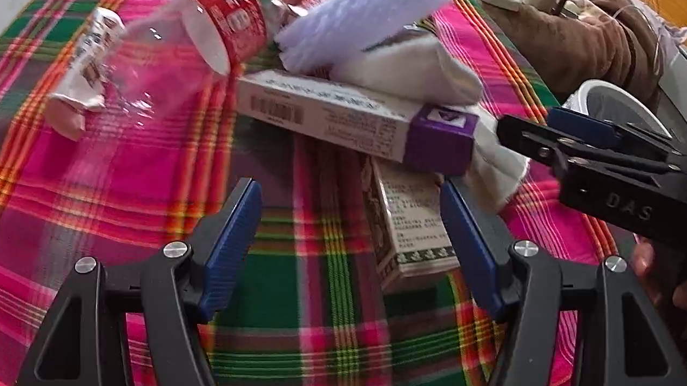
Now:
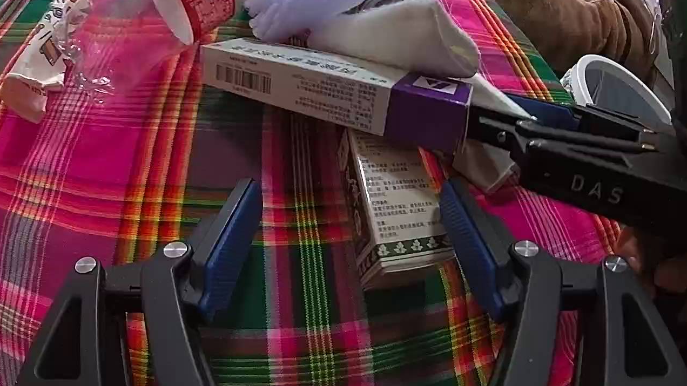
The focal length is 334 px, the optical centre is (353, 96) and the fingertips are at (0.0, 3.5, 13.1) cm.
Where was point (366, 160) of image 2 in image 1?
[387, 182]
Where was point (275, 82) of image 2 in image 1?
[306, 114]
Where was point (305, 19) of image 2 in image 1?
[331, 55]
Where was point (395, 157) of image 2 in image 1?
[412, 180]
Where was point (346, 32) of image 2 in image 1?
[364, 67]
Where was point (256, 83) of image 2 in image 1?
[288, 115]
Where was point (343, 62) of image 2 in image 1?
[365, 96]
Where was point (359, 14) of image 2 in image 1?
[376, 51]
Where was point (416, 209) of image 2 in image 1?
[430, 224]
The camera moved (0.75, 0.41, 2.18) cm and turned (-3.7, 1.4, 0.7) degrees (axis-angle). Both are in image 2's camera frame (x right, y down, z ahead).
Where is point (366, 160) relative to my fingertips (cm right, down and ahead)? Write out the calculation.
Match in image 1: (387, 182)
Lens distortion: too large to triangulate
Depth by eye ≈ 13.1 cm
Right of the camera = (x - centre x) × depth / focal length = (366 - 353) × 13.1 / 334 = 0.5 cm
Down from the camera = (y - centre y) × depth / focal length = (160 - 96) × 13.1 / 334 = 2.5 cm
From the fingertips = (right, down, depth) - fingertips = (0.5, 2.5, 13.1) - (0.0, 3.5, 13.1) = (0.5, -1.0, 0.0) cm
Between the fingers? yes
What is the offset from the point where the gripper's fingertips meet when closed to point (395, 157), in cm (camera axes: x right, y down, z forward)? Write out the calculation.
Match in image 1: (412, 180)
Lens distortion: small
With the camera's turn undone = (412, 180) rotated by (3.7, -1.4, -0.7) degrees = (404, 156)
Disparity in x = 404 - 395 = 9 px, too small to triangulate
Depth by eye ≈ 13.5 cm
Right of the camera = (x - centre x) × depth / focal length = (395 - 353) × 13.5 / 334 = 1.7 cm
Down from the camera = (y - centre y) × depth / focal length = (157 - 96) × 13.5 / 334 = 2.5 cm
From the fingertips = (right, down, depth) - fingertips = (1.7, 2.5, 13.5) - (0.0, 3.5, 13.1) = (1.7, -1.0, 0.4) cm
Between the fingers? maybe
